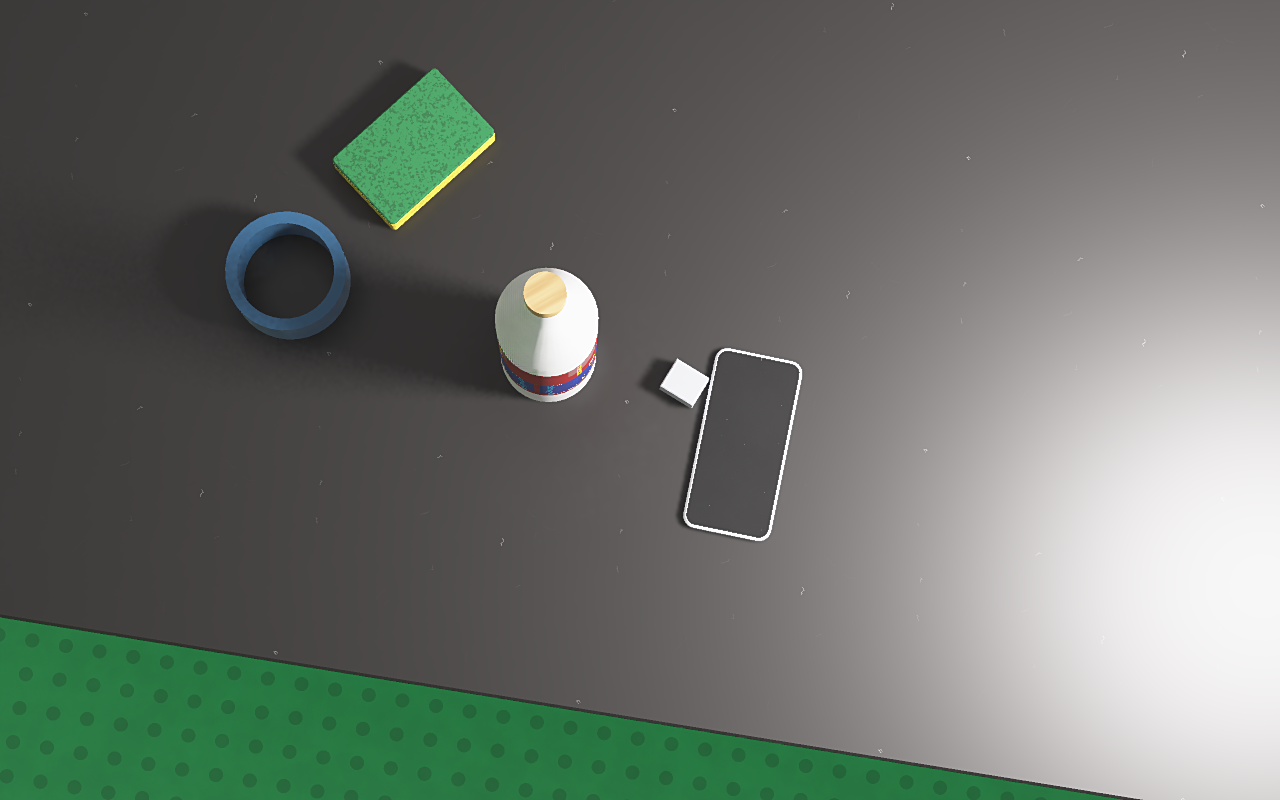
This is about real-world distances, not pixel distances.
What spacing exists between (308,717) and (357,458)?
0.933m

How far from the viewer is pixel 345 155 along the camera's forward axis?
7.336ft

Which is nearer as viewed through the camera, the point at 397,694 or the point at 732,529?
the point at 732,529

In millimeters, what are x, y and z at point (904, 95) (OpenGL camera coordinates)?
(215, 247, -2283)

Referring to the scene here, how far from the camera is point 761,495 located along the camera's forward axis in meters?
2.230

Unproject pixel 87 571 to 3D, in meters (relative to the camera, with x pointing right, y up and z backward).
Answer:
(-0.436, -0.135, -2.217)

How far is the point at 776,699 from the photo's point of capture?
2.218m

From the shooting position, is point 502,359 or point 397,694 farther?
point 397,694

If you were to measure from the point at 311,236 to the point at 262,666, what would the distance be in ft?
3.211

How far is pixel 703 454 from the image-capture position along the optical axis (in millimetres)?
2233

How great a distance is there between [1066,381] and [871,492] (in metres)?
0.182

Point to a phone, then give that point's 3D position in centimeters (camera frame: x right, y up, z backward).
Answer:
(742, 444), at (8.2, -3.5, -223.5)

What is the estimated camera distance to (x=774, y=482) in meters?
2.232

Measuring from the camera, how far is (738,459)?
2233 mm

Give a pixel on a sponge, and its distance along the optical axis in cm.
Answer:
(414, 148), 223.8 cm

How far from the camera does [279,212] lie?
220.9cm

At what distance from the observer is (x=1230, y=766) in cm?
222.0

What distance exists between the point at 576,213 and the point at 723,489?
0.829 feet
